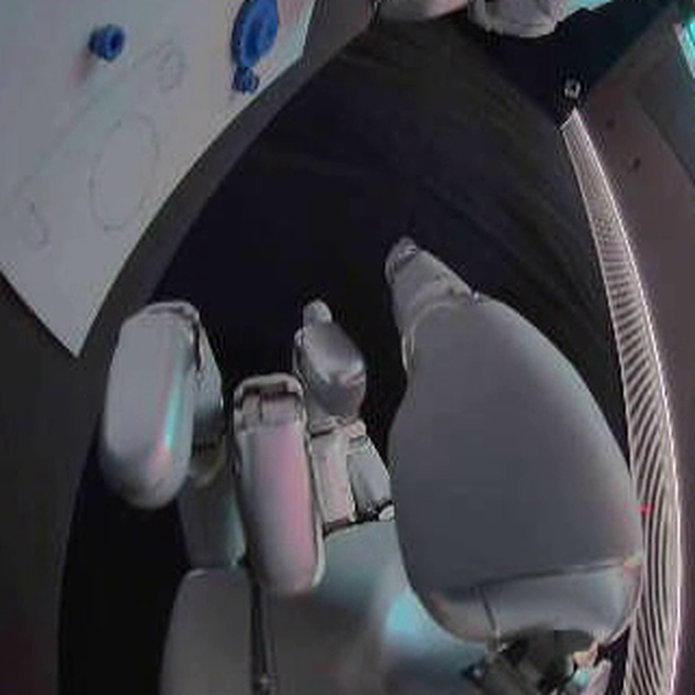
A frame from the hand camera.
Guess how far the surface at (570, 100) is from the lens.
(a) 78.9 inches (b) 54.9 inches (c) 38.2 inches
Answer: a
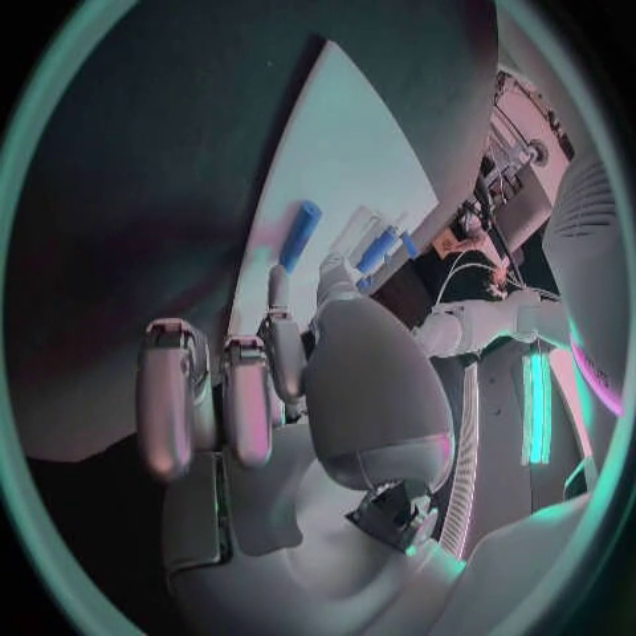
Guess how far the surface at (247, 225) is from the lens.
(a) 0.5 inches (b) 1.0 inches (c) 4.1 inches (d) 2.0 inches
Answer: c
